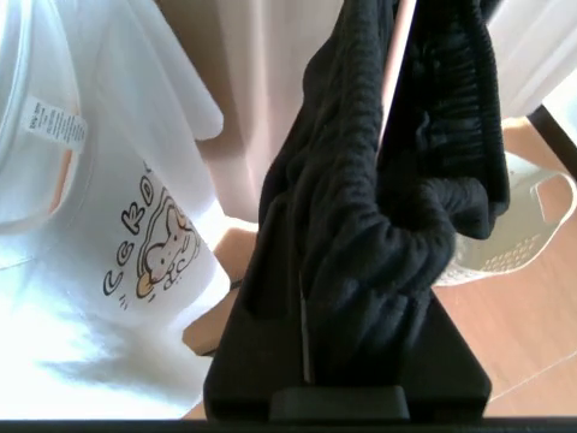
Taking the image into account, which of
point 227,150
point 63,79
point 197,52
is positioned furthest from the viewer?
point 227,150

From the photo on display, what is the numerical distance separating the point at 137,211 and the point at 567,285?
145.5 centimetres

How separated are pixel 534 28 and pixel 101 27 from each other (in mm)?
1012

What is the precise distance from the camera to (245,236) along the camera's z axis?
4.400 ft

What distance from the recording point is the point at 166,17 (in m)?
0.522

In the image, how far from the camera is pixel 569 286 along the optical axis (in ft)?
4.356

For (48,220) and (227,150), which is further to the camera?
(227,150)

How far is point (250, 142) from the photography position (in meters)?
0.882

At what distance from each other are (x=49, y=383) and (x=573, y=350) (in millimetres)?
1473

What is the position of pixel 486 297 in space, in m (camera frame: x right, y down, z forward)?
(0.659, 0.271, 1.307)

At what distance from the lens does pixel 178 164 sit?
57.5 centimetres

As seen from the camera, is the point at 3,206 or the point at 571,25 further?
the point at 571,25

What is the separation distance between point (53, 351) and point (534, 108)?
5.716 ft

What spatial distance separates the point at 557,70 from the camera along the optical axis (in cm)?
125.1

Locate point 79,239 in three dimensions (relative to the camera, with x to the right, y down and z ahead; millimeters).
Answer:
(-174, 20, 330)

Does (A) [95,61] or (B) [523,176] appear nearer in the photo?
(A) [95,61]

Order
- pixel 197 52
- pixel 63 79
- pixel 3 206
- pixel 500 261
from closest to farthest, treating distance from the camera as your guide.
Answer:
1. pixel 3 206
2. pixel 63 79
3. pixel 197 52
4. pixel 500 261

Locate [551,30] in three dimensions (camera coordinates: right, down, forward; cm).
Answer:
(67.1, -47.5, 99.5)

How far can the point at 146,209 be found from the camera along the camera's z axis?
1.480 ft

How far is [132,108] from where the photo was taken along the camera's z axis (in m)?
0.415

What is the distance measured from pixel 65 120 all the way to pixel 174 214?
0.265 metres

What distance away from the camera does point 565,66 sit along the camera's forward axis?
48.94 inches

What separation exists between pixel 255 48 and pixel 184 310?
1.586 ft
